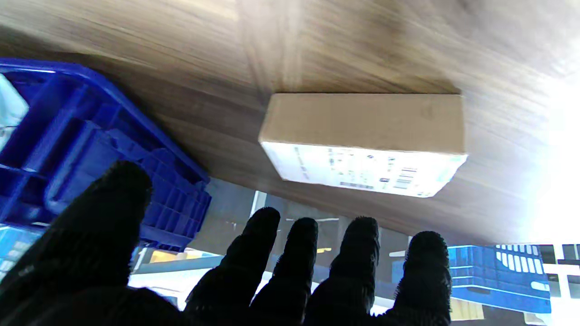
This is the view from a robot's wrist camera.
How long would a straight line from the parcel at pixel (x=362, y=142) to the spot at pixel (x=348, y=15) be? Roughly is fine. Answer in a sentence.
The parcel at pixel (x=362, y=142) and the spot at pixel (x=348, y=15) sit about 0.07 meters from each other.
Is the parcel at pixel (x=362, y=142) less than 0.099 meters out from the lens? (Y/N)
N
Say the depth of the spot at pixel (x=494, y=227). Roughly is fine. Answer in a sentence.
The image puts the spot at pixel (x=494, y=227) at a depth of 0.38 meters.
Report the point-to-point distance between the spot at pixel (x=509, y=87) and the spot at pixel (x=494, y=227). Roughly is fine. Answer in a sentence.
The real-world distance between the spot at pixel (x=509, y=87) and the spot at pixel (x=494, y=227) is approximately 0.34 meters.
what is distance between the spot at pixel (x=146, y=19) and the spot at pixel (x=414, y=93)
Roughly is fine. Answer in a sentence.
The segment joining the spot at pixel (x=146, y=19) and the spot at pixel (x=414, y=93) has a length of 0.19 meters.
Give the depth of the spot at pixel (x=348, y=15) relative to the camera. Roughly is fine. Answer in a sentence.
Seen from the camera, the spot at pixel (x=348, y=15) lies at a depth of 0.13 meters.
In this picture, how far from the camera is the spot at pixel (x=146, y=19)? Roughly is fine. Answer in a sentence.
By my estimate, the spot at pixel (x=146, y=19) is 0.16 meters from the camera.
